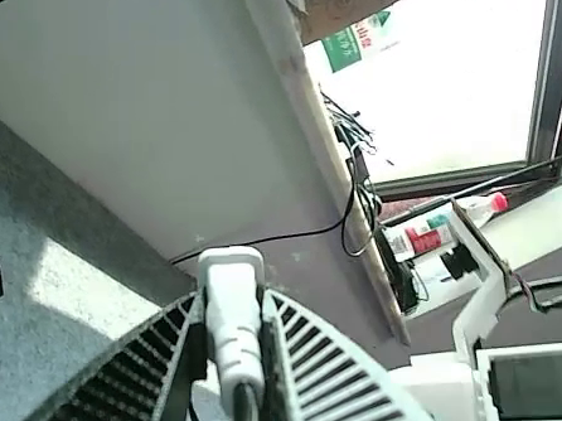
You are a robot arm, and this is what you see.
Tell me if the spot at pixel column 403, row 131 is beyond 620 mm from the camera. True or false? true
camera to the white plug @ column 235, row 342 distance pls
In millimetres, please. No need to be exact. 118
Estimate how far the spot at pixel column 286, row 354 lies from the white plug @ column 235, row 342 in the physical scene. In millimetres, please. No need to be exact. 15
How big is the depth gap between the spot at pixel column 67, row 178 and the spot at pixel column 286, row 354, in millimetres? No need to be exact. 493
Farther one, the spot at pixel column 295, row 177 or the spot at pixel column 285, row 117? spot at pixel column 295, row 177
